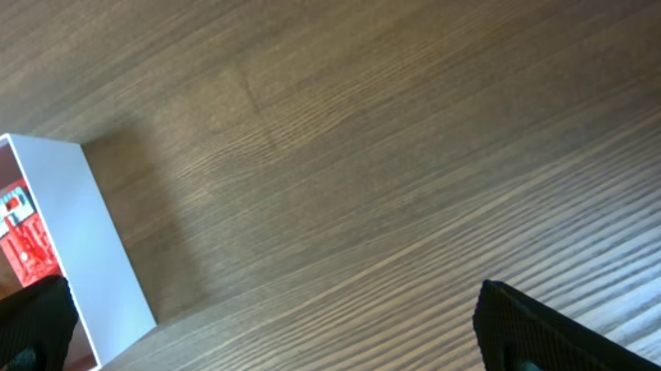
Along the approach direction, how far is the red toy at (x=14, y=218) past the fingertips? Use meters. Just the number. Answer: 0.206
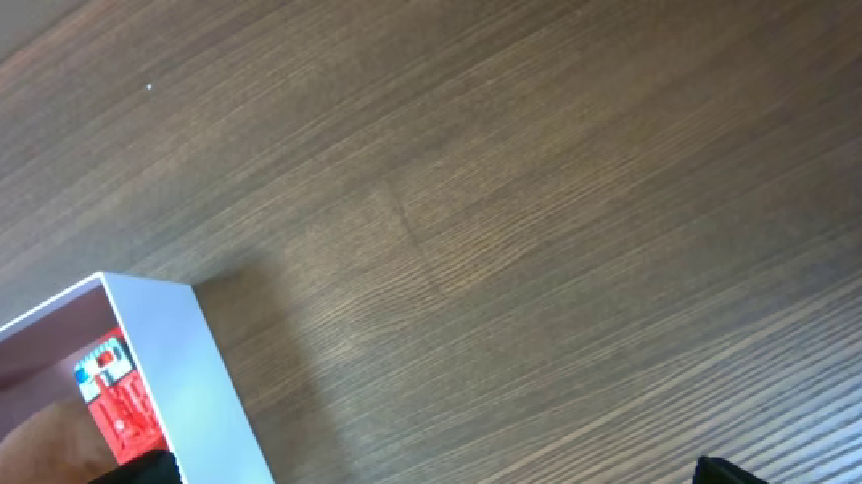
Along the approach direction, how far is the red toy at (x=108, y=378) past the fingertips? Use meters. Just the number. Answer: 0.207
